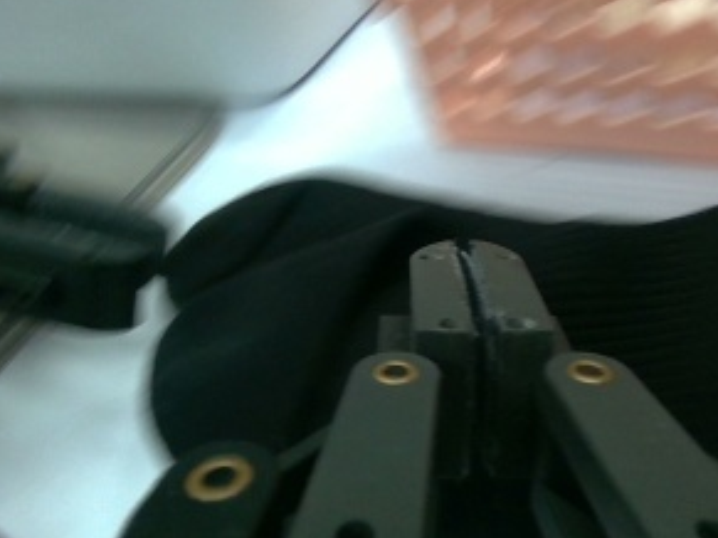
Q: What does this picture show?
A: A robot gripper with closed jaws is over a dark piece of cloth on a white surface, with a pink textured object behind it.
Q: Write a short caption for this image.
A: Robot gripper over black cloth
Q: The point at pixel x=697, y=289 is how far from the camera? No need to be exact. Reply in plain English.
A: Seen from the camera, the point at pixel x=697, y=289 lies at a depth of 4 inches.
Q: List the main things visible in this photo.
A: Gripper jaws, black cloth, pink textured object, white surface, another dark mechanical part
